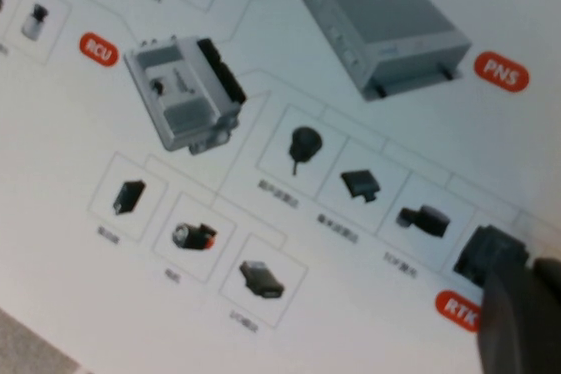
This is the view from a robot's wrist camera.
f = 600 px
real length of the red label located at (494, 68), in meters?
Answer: roughly 0.011 meters
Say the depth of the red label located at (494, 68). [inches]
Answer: roughly 4.9 inches
